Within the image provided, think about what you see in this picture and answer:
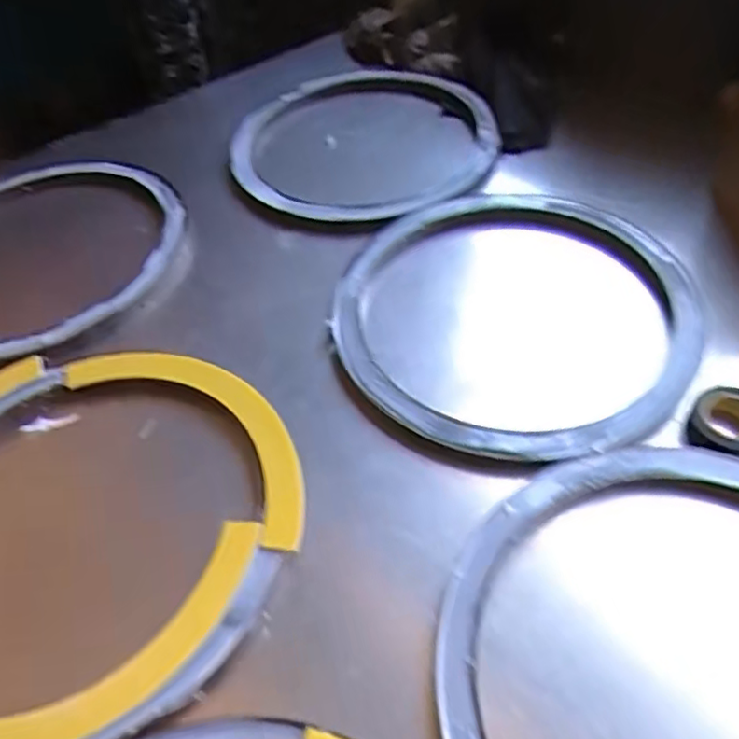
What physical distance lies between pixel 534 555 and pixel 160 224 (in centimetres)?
55.2

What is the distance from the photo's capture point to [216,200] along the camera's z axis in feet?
2.625

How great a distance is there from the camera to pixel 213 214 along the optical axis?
2.558 feet

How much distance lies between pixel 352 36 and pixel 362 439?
72.0 cm

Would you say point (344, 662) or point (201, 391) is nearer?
point (344, 662)

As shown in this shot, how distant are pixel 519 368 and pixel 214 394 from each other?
0.304 m

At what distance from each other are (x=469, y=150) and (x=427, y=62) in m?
0.174

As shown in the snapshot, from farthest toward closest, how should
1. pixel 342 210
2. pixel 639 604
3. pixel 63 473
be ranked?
pixel 342 210, pixel 63 473, pixel 639 604

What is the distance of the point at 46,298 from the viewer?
829mm

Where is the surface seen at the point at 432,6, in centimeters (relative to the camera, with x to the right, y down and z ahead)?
(10.6, -61.3, 109.4)

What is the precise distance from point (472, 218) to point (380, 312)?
6.15 inches

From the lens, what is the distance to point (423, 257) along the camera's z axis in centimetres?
68.7

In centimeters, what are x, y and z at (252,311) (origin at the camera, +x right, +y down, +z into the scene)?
(-11.8, -5.9, 65.3)

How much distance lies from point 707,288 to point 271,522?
1.685ft

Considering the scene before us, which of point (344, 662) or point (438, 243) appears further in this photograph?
point (438, 243)

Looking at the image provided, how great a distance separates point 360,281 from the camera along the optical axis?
0.673 metres

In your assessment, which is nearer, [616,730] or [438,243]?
[616,730]

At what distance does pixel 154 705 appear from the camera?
1.359ft

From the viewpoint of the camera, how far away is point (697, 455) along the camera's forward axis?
1.627ft

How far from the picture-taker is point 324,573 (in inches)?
19.23

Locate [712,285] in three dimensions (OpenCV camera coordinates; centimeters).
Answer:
(36.2, -8.9, 68.4)

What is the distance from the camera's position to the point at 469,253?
0.688 m

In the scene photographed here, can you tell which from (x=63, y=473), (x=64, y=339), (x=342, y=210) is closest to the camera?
(x=63, y=473)
